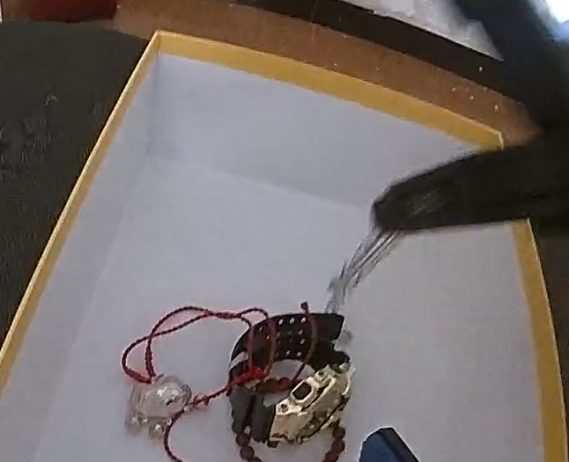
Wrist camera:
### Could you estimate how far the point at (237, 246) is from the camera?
35.9 cm from the camera.

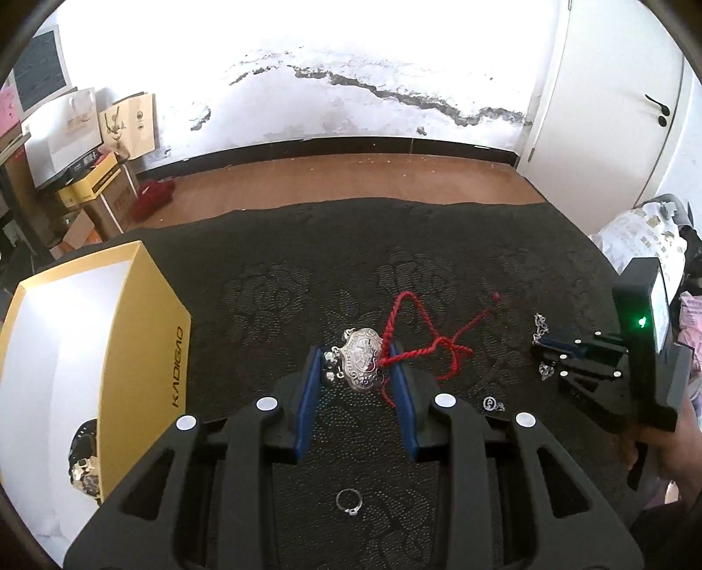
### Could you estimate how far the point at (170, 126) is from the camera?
101.1 cm from the camera.

